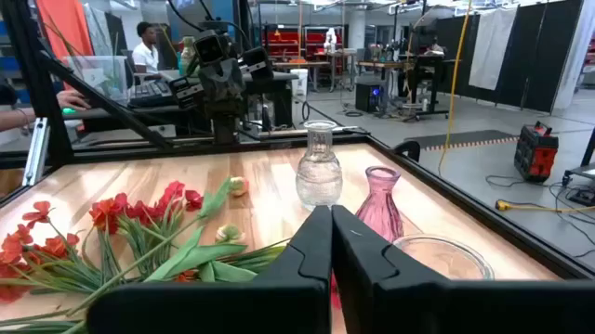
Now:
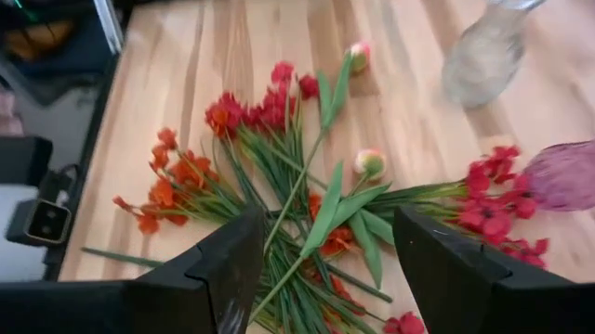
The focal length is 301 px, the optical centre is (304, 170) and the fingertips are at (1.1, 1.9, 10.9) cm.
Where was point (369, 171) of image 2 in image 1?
[228, 236]
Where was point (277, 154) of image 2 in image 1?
[147, 231]
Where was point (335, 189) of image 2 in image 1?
[191, 243]
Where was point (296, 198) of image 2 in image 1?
[151, 256]
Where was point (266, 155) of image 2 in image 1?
[136, 230]
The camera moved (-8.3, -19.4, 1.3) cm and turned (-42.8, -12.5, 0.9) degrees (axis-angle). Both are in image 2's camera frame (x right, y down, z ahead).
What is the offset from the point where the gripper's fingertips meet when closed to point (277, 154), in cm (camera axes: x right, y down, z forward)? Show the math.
Same point in image 1: (147, 231)
Lens distortion: small
Without the rotation = (147, 231) rotated by (42.8, 12.5, -0.9) degrees = (209, -7)
Parallax in y = -7 - 154 = -161 px
Pixels from centre = -7 - 170 = -177 px
Depth = (focal length · move down - pixels from centre · move ahead) / parallax = (301 · (-19.4) - (-177) · 1.3) / (-161) = (-5839.4 - (-230.1)) / (-161) = -5609.3 / (-161) = 34.8 cm
Right of the camera = (x - centre x) · depth / focal length = (277 - 304) · 34.8 / 301 = -3.1 cm
Down from the camera = (y - centre y) · depth / focal length = (154 - 170) · 34.8 / 301 = -1.8 cm
From the fingertips = (right, down, depth) - fingertips = (-3.1, -1.8, 34.8) - (1.1, 1.9, 10.9) = (-4.2, -3.7, 23.9) cm
Would closing now pinch that exact spot? no
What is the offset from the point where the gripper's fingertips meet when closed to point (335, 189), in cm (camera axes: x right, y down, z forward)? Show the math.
Same point in image 1: (191, 243)
Lens distortion: small
Without the rotation = (191, 243) rotated by (42.8, 12.5, -0.9) degrees = (255, 5)
Parallax in y = 5 - 189 = -184 px
Pixels from centre = 5 - 170 = -165 px
Depth = (focal length · move down - pixels from centre · move ahead) / parallax = (301 · (-19.4) - (-165) · 1.3) / (-184) = (-5839.4 - (-214.5)) / (-184) = -5624.9 / (-184) = 30.6 cm
Right of the camera = (x - centre x) · depth / focal length = (335 - 304) · 30.6 / 301 = 3.2 cm
Down from the camera = (y - centre y) · depth / focal length = (189 - 170) · 30.6 / 301 = 1.9 cm
From the fingertips = (right, down, depth) - fingertips = (3.2, 1.9, 30.6) - (1.1, 1.9, 10.9) = (2.1, 0.0, 19.7) cm
Would closing now pinch that exact spot? no
